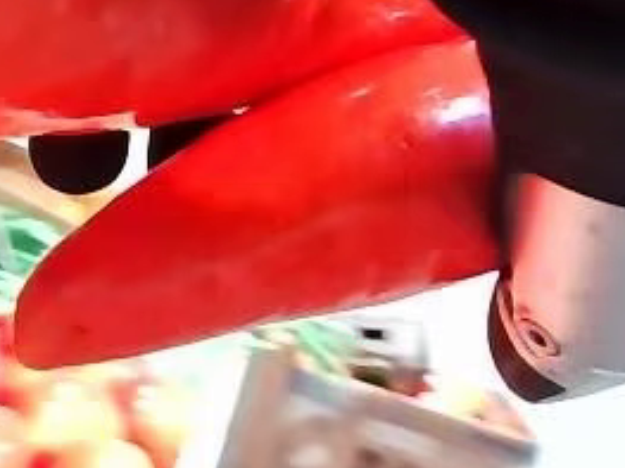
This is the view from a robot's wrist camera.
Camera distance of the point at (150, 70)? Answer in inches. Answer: 3.5 in
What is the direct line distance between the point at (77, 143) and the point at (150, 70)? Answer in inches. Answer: 1.8 in
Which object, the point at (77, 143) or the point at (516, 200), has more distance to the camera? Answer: The point at (77, 143)
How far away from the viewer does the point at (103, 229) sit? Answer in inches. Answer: 4.4 in
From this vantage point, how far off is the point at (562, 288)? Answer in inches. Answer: 4.3 in
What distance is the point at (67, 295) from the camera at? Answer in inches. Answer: 4.4 in
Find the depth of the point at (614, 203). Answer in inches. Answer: 3.5 in
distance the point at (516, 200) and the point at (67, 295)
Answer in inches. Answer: 2.7 in
